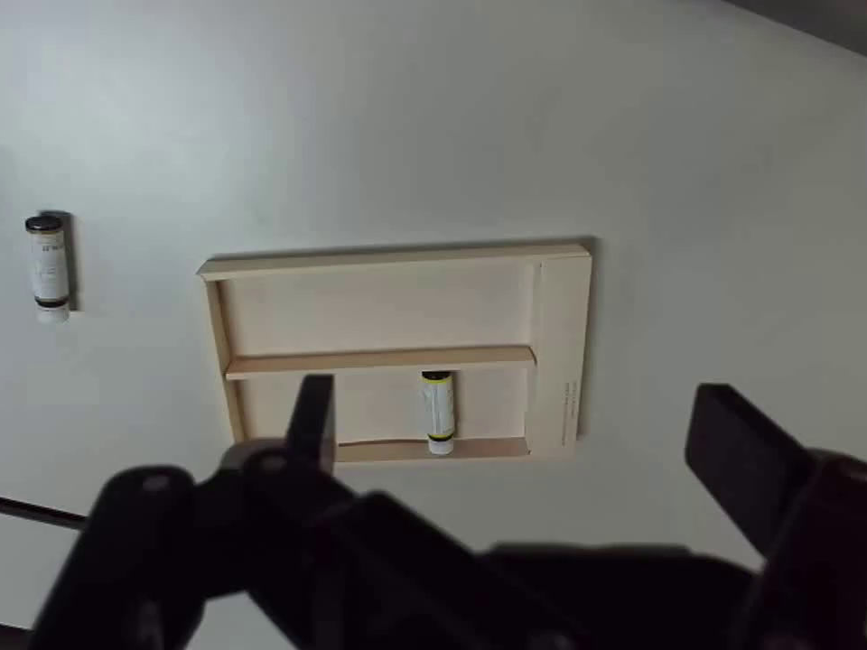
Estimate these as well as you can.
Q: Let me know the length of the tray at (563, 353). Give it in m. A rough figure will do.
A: 0.29 meters
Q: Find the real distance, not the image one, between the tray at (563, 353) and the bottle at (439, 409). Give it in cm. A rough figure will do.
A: 11 centimeters
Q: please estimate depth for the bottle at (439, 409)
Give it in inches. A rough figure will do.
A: 21 inches
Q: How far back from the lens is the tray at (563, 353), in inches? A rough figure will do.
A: 20 inches
